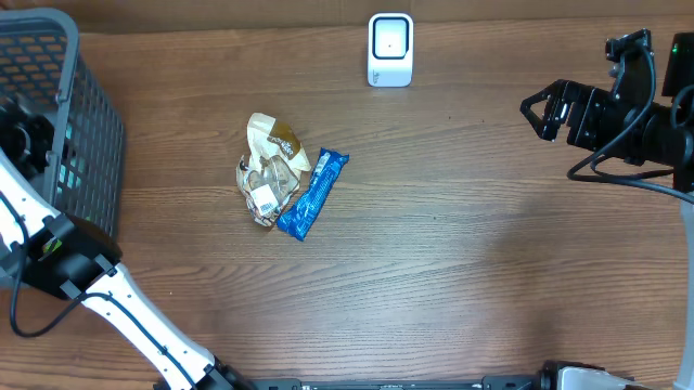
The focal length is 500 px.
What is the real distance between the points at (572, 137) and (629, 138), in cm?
5.6
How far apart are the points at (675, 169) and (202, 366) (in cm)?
60.7
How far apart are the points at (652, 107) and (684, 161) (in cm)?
11.6
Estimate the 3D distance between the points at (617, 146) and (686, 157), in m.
0.12
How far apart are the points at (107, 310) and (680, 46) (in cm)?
71.5
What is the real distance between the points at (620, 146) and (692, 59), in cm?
10.7
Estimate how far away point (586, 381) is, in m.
0.60
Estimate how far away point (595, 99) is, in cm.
53.4
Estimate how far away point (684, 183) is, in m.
0.42
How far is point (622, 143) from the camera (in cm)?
51.7
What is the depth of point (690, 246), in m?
0.42
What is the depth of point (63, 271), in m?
0.63
